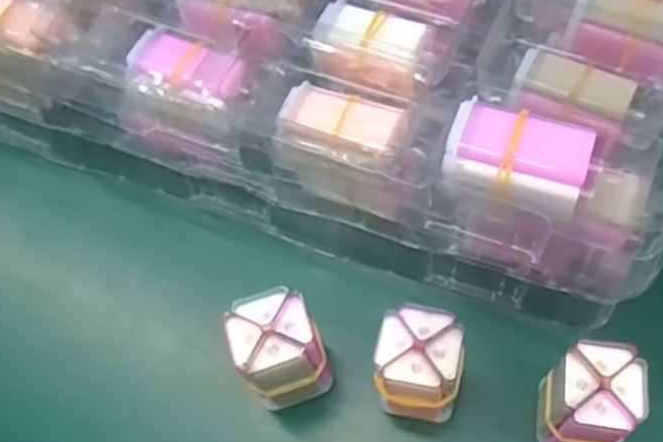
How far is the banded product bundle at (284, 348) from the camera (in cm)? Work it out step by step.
Edges: (257, 293), (297, 404)
Actual size ≈ 5.3 cm
Size in the image = √((297 − 257)² + (404 − 293)²) = 118 px
Focal length ≈ 670 px
Depth = focal length × actual size / size in the image = 670 × 5.3 / 118 = 30.1 cm
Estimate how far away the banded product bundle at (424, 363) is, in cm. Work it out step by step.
Edges: (418, 304), (418, 419)
Actual size ≈ 5.1 cm
Size in the image = 419 − 304 = 115 px
Depth = focal length × actual size / size in the image = 670 × 5.1 / 115 = 29.7 cm
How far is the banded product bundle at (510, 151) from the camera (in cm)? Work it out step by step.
Edges: (447, 137), (587, 176)
Actual size ≈ 5.9 cm
Size in the image = √((587 − 447)² + (176 − 137)²) = 145 px
Depth = focal length × actual size / size in the image = 670 × 5.9 / 145 = 27.3 cm
